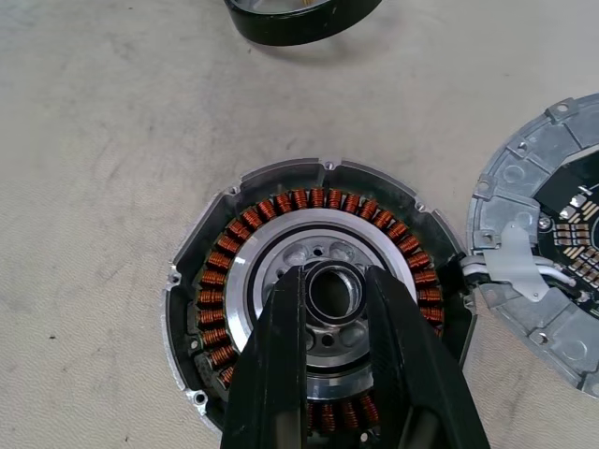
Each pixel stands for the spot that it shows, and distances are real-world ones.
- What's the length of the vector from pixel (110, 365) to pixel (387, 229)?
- 10.4 centimetres
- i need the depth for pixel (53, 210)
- 14.6 centimetres
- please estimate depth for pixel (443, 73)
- 18.9 centimetres
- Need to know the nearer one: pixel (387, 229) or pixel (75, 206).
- Pixel (387, 229)
